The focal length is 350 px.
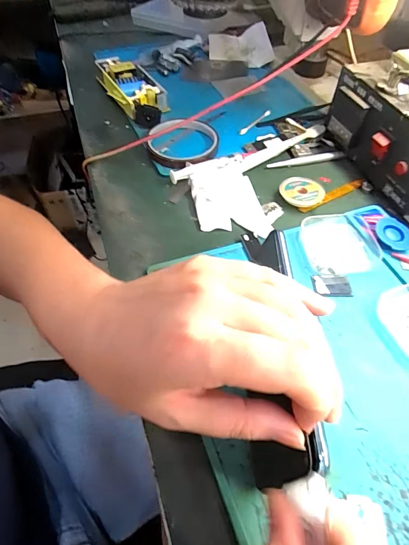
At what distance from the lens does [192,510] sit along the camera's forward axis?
201mm

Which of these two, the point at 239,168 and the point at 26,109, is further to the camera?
the point at 26,109

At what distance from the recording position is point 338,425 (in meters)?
0.230

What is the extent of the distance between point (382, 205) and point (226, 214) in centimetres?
16.4

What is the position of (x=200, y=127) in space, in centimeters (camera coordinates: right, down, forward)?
(-0.5, -18.1, 43.3)

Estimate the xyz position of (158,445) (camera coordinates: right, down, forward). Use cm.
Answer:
(-3.0, 11.2, 22.4)

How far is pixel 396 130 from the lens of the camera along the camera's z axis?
0.326 meters

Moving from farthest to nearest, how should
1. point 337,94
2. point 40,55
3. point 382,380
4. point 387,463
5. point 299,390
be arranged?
point 40,55
point 337,94
point 382,380
point 387,463
point 299,390

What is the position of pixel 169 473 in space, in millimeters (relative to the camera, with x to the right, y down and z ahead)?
(-22, 124, 214)

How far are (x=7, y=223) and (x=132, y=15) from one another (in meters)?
0.575

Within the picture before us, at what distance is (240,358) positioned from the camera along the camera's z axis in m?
0.137

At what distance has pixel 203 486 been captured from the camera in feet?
0.686

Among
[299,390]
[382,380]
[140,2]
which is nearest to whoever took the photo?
[299,390]

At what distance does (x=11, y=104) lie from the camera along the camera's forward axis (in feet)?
2.941

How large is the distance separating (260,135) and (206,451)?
0.365 meters

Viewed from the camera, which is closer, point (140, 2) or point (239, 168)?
point (239, 168)

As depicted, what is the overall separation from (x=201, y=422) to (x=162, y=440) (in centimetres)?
7.7

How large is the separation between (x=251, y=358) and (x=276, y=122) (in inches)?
15.46

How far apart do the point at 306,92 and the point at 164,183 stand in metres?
0.268

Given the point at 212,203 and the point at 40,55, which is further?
the point at 40,55

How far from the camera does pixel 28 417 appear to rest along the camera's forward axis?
42.1 centimetres

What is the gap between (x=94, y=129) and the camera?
0.450m

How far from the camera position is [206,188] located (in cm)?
36.7
